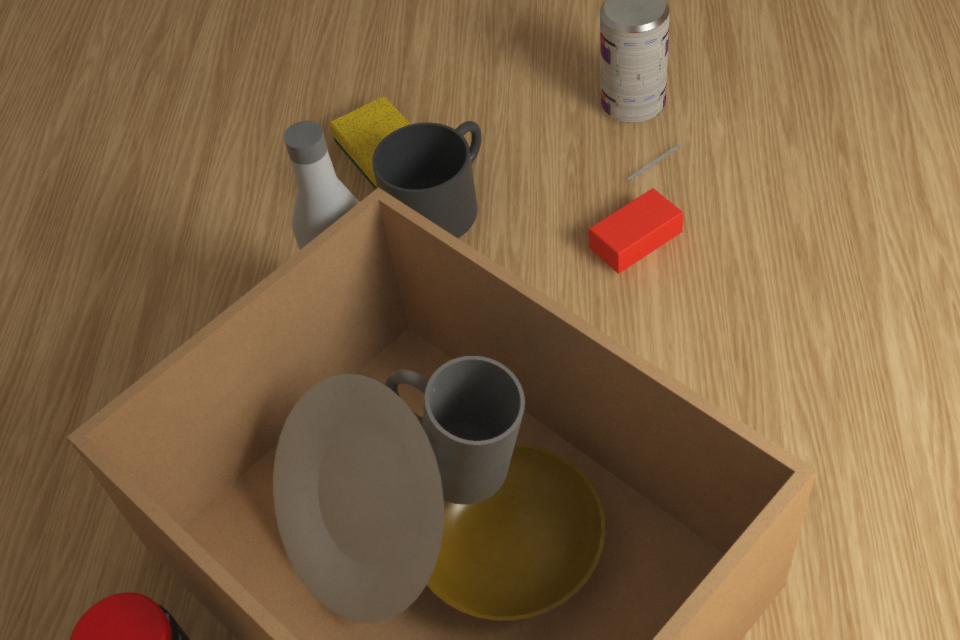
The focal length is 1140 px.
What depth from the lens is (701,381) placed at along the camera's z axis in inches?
38.13

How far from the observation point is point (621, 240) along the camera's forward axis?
103.5cm

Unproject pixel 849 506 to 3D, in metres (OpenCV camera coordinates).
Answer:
(0.286, 0.144, 0.885)

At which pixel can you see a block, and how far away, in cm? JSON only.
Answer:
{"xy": [635, 230], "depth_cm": 104.0}

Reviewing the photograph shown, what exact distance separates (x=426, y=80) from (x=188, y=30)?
0.306 metres

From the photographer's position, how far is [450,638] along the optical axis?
847 mm

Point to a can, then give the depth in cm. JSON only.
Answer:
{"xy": [634, 58], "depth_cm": 109.7}

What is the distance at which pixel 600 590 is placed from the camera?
859 millimetres

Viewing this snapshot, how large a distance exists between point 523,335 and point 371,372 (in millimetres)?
188

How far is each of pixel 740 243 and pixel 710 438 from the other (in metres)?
0.337

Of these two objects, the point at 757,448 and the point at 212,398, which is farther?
the point at 212,398

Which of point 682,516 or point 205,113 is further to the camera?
point 205,113

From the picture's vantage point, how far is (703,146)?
1.138 m

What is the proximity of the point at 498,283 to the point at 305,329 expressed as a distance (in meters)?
0.172

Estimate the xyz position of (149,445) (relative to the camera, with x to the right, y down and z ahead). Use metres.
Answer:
(-0.243, 0.092, 0.843)

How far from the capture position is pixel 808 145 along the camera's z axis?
1.125 metres

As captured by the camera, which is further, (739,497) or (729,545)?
(729,545)

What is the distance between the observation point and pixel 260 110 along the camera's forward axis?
123.4 cm

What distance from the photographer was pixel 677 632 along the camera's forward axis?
66.2 centimetres
